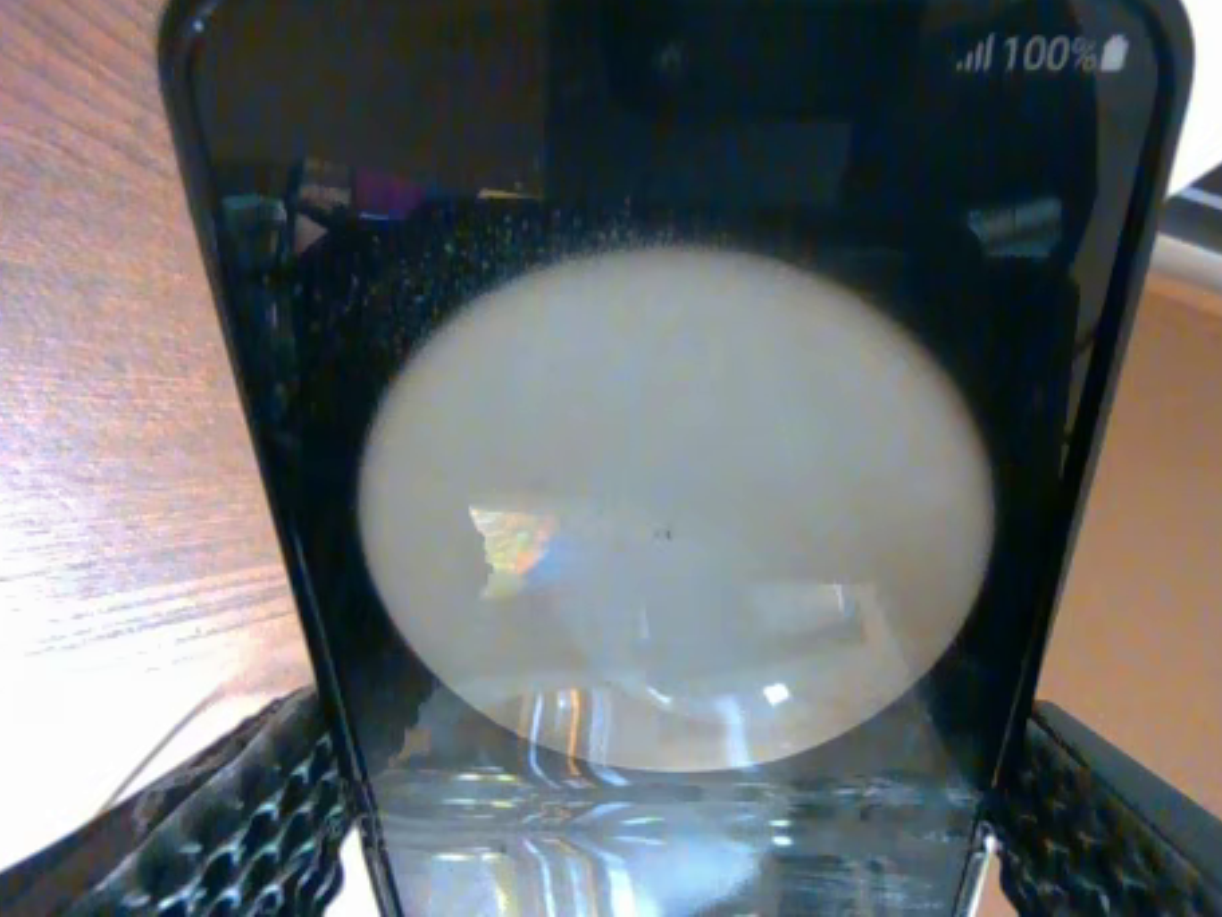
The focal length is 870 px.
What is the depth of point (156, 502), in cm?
28.2
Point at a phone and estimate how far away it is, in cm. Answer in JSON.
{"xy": [673, 229], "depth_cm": 6.7}
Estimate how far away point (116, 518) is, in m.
0.268
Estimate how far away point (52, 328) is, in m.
0.223
